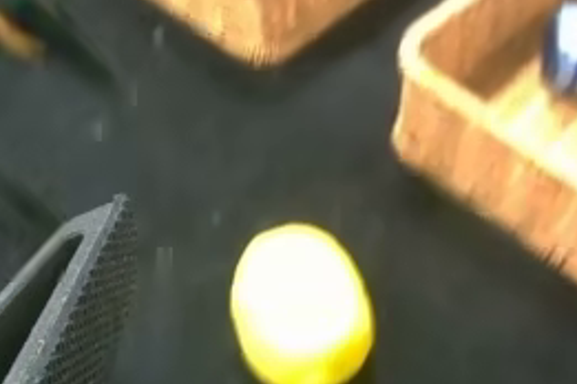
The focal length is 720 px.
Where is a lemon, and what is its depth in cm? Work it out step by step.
Pixel: (301, 314)
Opposite edges: (238, 333), (364, 291)
Span in pixels = sqrt((364 - 238)^2 + (333 - 291)^2) = 133 px
Physical span: about 6.0 cm
Depth = focal length * physical span / span in pixels = 720 * 6.0 / 133 = 32.5 cm
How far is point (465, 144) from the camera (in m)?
0.381
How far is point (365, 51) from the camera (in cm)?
48.1
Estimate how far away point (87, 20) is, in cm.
49.6
